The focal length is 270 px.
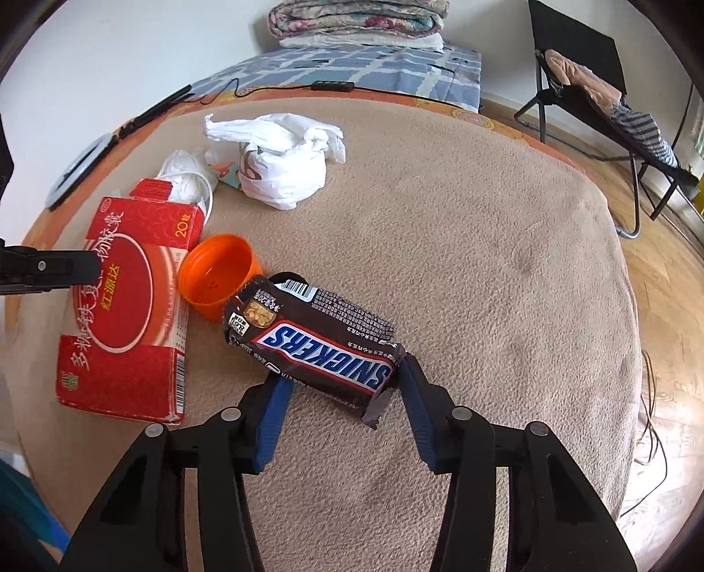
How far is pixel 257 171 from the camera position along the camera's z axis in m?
0.14

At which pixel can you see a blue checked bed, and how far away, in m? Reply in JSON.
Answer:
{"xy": [374, 66], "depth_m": 0.470}

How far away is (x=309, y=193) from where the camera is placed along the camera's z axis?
0.17m

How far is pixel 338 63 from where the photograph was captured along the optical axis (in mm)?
511

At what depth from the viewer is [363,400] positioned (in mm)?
103

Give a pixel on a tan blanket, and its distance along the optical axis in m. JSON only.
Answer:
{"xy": [462, 273], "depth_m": 0.145}

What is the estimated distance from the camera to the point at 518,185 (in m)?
0.18

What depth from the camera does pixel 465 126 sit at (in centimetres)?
22.2

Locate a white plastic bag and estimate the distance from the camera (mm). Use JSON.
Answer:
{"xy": [282, 163], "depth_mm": 138}

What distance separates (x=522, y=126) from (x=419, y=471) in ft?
4.63

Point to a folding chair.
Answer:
[579,44]

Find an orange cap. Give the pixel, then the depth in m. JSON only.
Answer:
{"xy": [218, 275], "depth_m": 0.142}

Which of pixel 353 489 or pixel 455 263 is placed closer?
pixel 353 489

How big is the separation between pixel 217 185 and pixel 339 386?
192 millimetres

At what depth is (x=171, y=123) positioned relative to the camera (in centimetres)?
30.8

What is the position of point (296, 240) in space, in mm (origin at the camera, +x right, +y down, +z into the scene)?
(-30, -31, 160)

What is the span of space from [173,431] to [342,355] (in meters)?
0.07

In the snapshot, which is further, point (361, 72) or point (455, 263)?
point (361, 72)

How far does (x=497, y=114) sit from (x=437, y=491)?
1.46 meters

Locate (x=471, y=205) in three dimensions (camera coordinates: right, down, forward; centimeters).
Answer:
(8.8, -6.1, 17.0)

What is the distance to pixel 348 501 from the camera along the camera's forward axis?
0.301 ft

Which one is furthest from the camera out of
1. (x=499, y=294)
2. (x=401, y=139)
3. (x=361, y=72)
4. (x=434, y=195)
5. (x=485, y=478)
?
(x=361, y=72)
